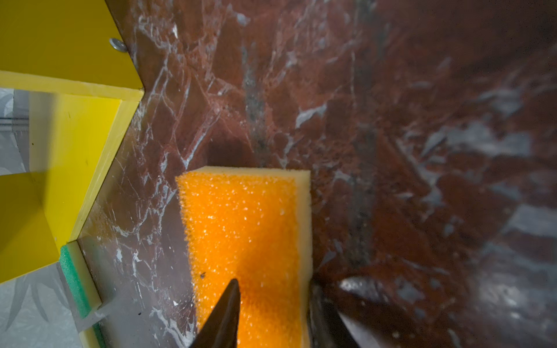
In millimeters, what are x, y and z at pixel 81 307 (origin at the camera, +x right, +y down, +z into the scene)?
(-338, 219, 347)

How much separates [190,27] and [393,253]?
0.474ft

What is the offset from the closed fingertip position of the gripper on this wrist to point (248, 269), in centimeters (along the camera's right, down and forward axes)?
(-1.0, -0.9, -0.3)

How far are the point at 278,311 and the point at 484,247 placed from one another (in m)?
0.078

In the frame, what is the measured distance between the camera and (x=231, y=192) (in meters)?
0.089

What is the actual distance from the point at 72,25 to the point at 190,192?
135mm

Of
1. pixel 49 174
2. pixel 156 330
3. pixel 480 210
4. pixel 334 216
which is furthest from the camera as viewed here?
pixel 49 174

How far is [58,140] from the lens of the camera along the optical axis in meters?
0.260

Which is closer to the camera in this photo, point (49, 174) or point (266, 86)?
point (266, 86)

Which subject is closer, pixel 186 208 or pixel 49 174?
pixel 186 208

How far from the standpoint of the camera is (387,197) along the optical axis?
0.235 feet

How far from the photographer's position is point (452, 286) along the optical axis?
0.216ft

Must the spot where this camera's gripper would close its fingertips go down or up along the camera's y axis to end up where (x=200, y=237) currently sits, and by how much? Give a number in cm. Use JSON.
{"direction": "up", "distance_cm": 1.9}

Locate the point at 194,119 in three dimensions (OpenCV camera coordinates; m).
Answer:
(-0.048, -0.033, 0.122)

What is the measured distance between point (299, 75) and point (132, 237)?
229 mm

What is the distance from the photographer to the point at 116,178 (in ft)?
0.678

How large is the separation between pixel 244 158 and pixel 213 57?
0.053m

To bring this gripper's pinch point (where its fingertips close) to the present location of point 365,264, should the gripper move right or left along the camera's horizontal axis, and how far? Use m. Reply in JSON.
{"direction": "right", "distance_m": 0.040}

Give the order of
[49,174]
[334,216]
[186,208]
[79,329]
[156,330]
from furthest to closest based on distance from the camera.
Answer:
[79,329] → [49,174] → [156,330] → [186,208] → [334,216]

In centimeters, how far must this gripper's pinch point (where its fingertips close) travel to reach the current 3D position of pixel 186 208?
5.8

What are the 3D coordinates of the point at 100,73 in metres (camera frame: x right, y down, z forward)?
(-0.111, -0.062, 0.127)

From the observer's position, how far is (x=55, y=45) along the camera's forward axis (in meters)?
0.115

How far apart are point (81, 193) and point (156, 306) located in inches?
6.47

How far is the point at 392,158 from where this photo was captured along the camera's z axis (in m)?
0.069

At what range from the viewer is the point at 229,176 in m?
0.090

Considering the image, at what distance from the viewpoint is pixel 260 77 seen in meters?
0.092

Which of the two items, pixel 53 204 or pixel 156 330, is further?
pixel 53 204
